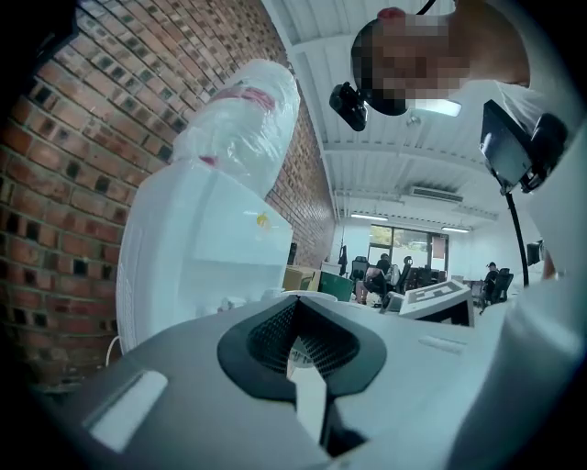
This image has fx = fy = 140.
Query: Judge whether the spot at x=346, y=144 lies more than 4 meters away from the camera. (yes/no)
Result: No
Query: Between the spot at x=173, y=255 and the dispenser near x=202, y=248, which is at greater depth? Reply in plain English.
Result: I think the dispenser near x=202, y=248.
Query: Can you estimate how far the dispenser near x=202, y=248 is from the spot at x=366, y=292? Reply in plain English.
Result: Around 3.10 meters, point to point.
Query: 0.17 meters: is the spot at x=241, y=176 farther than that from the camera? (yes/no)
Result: Yes
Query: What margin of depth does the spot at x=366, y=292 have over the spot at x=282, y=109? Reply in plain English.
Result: That's about 2.25 meters.
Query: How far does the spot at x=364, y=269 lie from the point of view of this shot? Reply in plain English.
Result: I'd estimate 3.52 meters.
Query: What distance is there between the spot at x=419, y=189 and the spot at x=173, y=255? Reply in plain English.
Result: Just about 3.74 meters.
